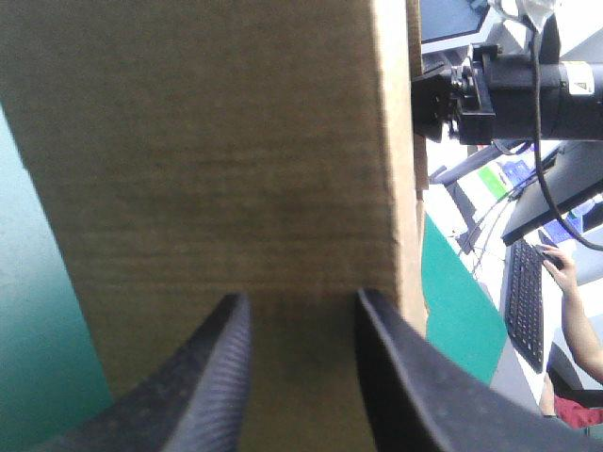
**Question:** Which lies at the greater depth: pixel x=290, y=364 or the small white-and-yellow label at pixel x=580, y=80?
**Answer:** That's the small white-and-yellow label at pixel x=580, y=80.

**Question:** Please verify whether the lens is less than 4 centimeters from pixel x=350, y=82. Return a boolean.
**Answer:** False

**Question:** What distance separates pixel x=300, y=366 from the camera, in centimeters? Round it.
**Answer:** 13 centimeters, roughly.

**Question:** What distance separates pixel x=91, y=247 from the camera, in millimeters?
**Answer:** Looks like 129 millimeters.

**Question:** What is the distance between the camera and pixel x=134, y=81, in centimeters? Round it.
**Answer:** 11 centimeters, roughly.

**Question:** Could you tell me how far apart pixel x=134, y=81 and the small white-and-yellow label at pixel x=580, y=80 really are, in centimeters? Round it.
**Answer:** I'd say 35 centimeters.

